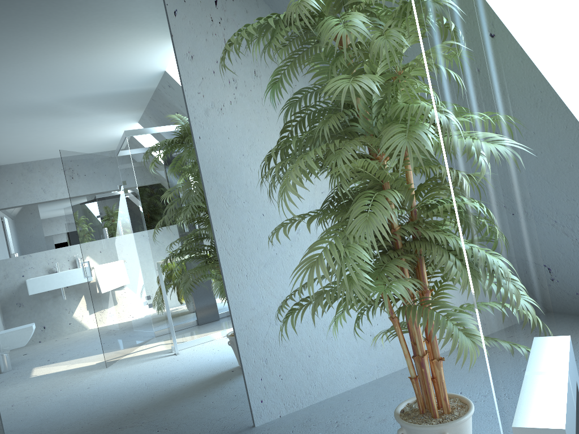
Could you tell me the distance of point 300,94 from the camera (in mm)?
2035

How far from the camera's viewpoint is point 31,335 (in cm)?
225

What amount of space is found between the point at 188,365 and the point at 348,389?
94 centimetres

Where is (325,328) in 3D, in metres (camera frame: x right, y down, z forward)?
(0.21, 0.63, 2.83)

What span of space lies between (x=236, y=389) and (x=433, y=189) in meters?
1.49

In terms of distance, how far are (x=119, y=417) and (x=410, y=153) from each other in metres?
1.89

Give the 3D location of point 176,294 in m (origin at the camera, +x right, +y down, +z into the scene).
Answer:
(-0.57, 0.39, 2.52)

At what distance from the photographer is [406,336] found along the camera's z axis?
3.04 meters

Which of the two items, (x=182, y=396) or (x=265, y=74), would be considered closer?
(x=182, y=396)

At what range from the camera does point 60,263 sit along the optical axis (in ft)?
7.61

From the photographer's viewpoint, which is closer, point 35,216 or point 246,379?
point 35,216

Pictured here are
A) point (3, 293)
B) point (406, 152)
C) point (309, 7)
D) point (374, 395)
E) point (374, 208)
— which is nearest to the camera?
point (309, 7)

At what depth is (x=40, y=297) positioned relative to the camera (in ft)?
7.47

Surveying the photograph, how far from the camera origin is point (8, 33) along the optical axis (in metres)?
2.30

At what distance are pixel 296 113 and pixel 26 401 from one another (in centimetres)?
173

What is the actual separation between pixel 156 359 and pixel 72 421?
45 cm

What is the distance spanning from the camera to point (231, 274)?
2629 mm

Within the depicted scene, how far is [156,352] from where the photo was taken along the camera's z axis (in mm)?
2464

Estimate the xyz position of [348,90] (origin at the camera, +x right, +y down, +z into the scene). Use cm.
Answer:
(21, -45, 176)

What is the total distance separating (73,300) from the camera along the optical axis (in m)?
2.33

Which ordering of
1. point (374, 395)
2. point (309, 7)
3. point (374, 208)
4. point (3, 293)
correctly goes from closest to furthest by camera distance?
point (309, 7) < point (374, 208) < point (3, 293) < point (374, 395)

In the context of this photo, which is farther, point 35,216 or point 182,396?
point 182,396

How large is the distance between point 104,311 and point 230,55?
1.47m
